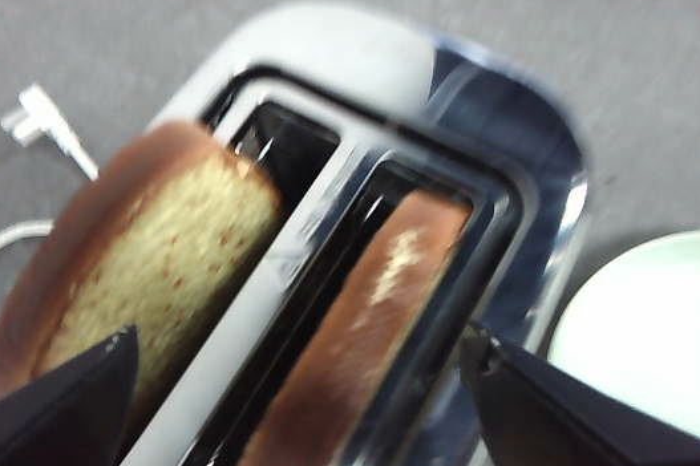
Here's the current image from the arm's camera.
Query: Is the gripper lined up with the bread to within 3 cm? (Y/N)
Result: Y
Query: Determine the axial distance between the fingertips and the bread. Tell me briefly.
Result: Roughly 0.9 cm.
